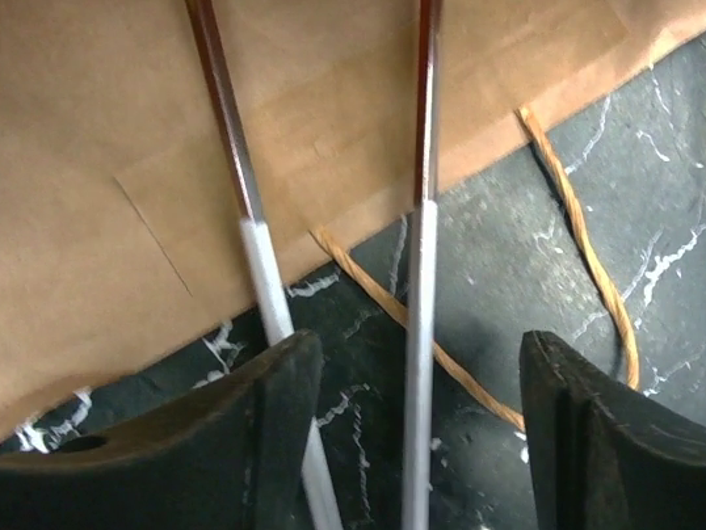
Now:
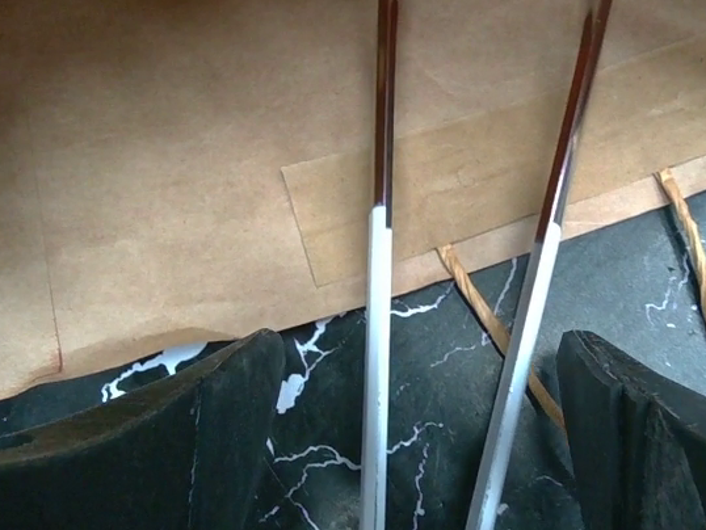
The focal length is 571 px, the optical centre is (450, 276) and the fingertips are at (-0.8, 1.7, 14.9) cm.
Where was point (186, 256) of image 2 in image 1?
[35, 297]
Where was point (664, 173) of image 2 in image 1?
[524, 109]
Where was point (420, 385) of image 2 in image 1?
[339, 356]
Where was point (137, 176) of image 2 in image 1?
out of view
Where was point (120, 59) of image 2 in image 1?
out of view
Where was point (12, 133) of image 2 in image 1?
out of view
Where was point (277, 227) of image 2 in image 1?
[130, 243]
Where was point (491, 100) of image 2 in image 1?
[333, 50]
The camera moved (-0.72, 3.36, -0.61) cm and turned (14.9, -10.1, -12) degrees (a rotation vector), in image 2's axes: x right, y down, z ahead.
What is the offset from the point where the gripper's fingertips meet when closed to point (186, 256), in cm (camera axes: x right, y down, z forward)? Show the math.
Match in image 1: (35, 297)
Lens distortion: small
With the camera's turn undone = (35, 297) rotated by (-14.9, 10.1, 12) degrees = (154, 368)
Shift in y = 368 - 256 = 112 px
Pixels from centre = 368 - 276 = 92 px
Depth = (focal length × move down - pixels from centre × move ahead) / shift = (571 × 3.36 - 92 × (-0.61)) / 112 = (1918.56 - (-56.12)) / 112 = 1974.68 / 112 = 17.6 cm
Right of the camera = (x - centre x) × depth / focal length = (186 - 450) × 17.6 / 571 = -8.1 cm
Down from the camera = (y - centre y) × depth / focal length = (256 - 276) × 17.6 / 571 = -0.6 cm
From the fingertips = (right, down, depth) - fingertips = (-8.1, -0.6, 17.6) - (-0.8, 1.7, 14.9) = (-7.3, -2.3, 2.7) cm
Would the fingertips close on that exact spot? no
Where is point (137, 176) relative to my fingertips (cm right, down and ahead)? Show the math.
Match in image 1: out of view, so can't triangulate
Estimated depth ≈ 18.7 cm
Right of the camera ≈ -10.4 cm
Down from the camera ≈ -3.3 cm
From the fingertips = (right, down, depth) - fingertips = (-10.4, -3.3, 18.7) - (-0.8, 1.7, 14.9) = (-9.6, -5.0, 3.8) cm
Would the fingertips close on that exact spot? no
